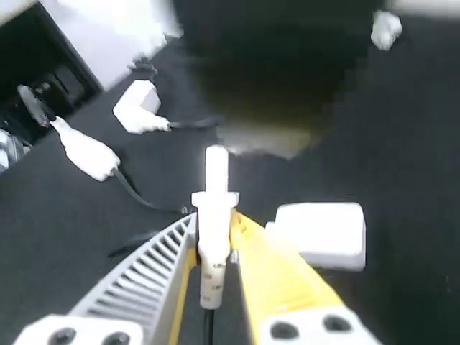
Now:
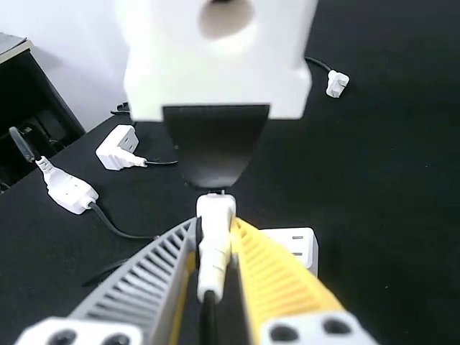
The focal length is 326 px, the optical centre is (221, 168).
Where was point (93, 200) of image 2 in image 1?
[115, 167]
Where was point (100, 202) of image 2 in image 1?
[123, 168]
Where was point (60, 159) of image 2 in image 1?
[76, 120]
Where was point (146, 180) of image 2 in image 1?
[171, 143]
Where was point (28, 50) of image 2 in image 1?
[40, 1]
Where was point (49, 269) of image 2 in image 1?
[72, 239]
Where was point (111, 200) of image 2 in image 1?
[134, 165]
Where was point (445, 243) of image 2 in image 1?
out of view
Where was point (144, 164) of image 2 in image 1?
[168, 129]
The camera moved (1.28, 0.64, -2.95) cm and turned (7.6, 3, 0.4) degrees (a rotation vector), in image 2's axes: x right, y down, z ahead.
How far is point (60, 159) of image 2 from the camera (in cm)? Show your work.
In image 1: (76, 120)
Lens distortion: small
Corrected for the turn = (76, 120) rotated by (-7.6, -3, -0.4) degrees = (57, 164)
Disparity in y = 164 - 159 = 5 px, too small to triangulate
Depth ≈ 41.5 cm
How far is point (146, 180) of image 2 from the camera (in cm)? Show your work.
In image 1: (171, 143)
Lens distortion: small
Corrected for the turn = (171, 143) rotated by (-7.6, -3, -0.4) degrees = (153, 187)
Disparity in x = 153 - 146 = 7 px, too small to triangulate
Depth ≈ 33.3 cm
